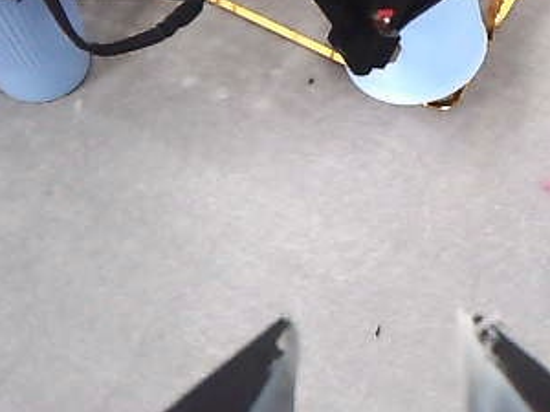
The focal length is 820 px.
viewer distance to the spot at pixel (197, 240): 47.1 cm
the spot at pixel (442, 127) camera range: 48.9 cm
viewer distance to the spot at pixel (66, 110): 51.2 cm
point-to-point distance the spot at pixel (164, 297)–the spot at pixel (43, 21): 15.9 cm
